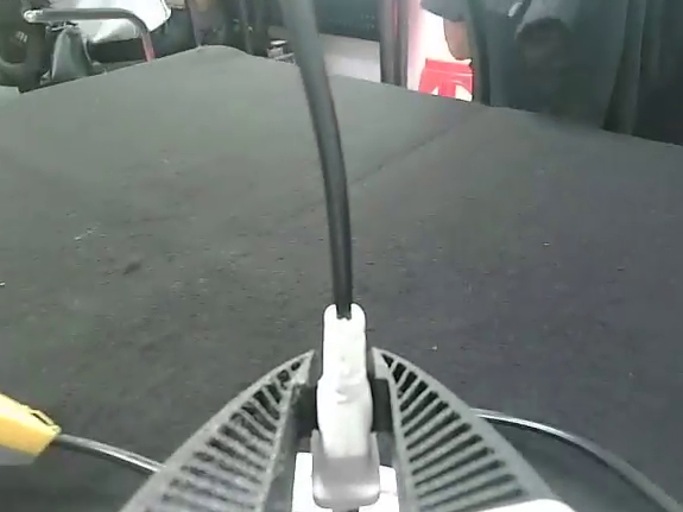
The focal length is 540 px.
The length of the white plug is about 4.4 cm.
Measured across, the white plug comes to 1.2 cm.
